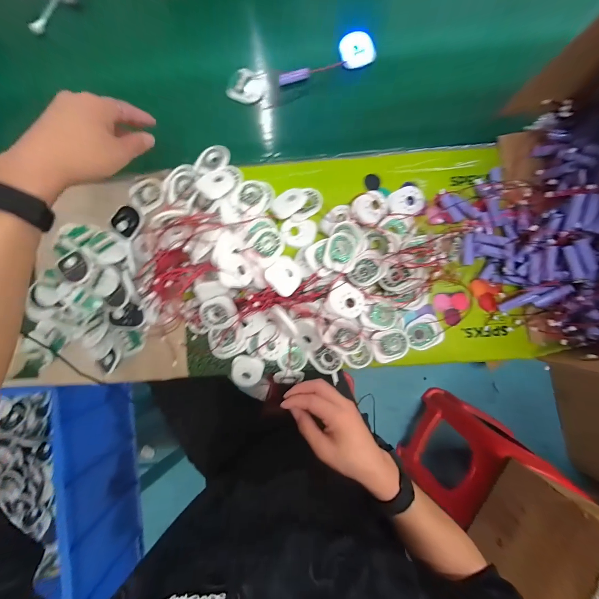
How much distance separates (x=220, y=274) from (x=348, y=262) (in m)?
0.186

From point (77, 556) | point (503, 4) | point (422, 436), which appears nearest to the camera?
point (503, 4)

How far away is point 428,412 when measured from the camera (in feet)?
3.508

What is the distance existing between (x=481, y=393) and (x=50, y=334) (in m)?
1.481

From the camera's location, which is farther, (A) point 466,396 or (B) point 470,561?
(A) point 466,396

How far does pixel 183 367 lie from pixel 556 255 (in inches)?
22.93

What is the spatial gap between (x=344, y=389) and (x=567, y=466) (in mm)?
1117

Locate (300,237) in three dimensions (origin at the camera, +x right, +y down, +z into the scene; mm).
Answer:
(2, -101, 426)

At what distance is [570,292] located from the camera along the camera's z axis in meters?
0.369

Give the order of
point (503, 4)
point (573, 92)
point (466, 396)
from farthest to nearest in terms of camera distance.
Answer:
point (466, 396)
point (503, 4)
point (573, 92)

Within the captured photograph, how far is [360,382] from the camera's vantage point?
1.575 meters

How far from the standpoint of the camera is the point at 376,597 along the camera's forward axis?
0.247m

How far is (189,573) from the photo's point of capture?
0.245 m

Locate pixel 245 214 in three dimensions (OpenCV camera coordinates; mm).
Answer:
(-82, -129, 400)

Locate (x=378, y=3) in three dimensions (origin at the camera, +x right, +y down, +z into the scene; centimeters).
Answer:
(15.9, -59.8, 53.2)

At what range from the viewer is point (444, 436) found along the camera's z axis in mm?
942

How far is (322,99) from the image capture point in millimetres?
657

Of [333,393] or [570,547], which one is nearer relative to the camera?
[333,393]

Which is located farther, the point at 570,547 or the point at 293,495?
the point at 570,547

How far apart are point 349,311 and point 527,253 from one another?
28.2 cm

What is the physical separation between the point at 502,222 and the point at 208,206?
17.74 inches

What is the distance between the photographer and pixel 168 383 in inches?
27.18

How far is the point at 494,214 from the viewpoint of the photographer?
405 millimetres
